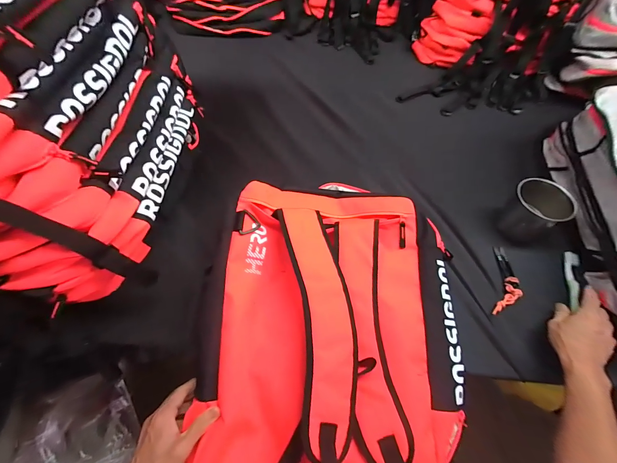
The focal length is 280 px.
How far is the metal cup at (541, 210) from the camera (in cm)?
59.3
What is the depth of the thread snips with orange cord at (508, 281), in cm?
53.8
